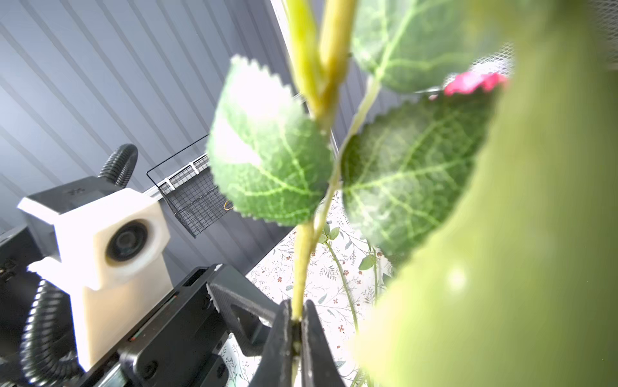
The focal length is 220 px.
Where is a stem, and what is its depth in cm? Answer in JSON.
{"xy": [327, 243], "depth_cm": 69.2}
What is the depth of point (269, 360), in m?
0.06
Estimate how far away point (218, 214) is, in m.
0.70
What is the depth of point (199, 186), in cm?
64.8
